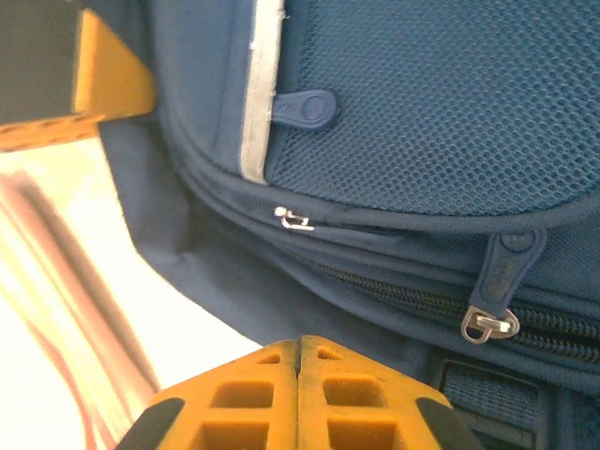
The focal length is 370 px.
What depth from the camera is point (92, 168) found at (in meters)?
0.23

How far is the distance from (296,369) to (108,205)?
0.19m

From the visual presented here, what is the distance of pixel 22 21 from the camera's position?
0.382 feet

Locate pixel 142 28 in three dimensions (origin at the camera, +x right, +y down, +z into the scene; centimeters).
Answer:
(-6.6, -8.3, 15.6)

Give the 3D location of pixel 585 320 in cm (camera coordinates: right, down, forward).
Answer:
(8.4, 2.8, 10.7)

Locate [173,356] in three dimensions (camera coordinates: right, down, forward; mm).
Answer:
(-66, 72, 196)

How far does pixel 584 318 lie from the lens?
4.19 inches

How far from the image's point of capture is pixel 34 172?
0.25m

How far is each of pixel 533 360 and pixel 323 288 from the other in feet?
0.23

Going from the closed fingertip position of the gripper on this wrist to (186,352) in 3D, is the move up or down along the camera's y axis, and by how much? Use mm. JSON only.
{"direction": "down", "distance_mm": 34}

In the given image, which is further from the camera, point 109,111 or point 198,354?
point 198,354

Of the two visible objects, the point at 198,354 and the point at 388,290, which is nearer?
the point at 388,290

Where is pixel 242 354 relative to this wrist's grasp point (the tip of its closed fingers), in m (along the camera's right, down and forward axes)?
(-0.028, 0.031, 0.088)

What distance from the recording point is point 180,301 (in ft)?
0.65

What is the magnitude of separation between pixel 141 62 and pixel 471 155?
0.427 ft

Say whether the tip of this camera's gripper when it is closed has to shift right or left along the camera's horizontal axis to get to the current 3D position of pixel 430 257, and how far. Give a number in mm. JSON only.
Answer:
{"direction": "right", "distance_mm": 41}

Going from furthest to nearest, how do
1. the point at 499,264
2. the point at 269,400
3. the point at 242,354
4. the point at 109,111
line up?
the point at 242,354
the point at 109,111
the point at 499,264
the point at 269,400

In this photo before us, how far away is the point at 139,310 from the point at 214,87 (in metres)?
0.14

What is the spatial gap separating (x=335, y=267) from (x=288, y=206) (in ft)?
0.10

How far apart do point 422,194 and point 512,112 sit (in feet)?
0.10

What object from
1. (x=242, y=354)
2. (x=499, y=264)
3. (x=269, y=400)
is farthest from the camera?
(x=242, y=354)

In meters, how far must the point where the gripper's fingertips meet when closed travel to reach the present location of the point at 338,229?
0.04

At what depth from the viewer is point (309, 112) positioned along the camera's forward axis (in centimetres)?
11.3

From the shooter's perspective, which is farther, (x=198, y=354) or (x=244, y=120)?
(x=198, y=354)

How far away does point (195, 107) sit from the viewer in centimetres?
13.8

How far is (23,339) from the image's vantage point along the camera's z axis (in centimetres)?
21.4

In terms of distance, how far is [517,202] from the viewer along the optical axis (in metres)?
0.09
